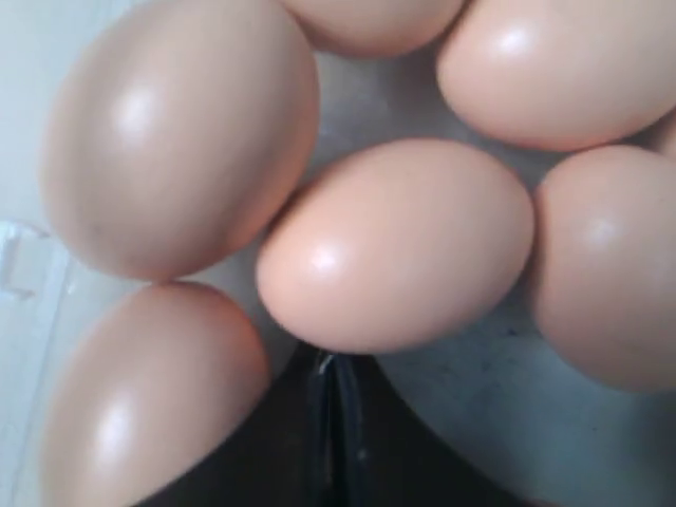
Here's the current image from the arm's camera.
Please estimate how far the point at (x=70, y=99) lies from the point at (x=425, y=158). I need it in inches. About 2.3in
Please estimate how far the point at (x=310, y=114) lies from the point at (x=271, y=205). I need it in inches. About 0.7in
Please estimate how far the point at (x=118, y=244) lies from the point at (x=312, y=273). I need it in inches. About 1.2in
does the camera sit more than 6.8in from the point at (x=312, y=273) Nope
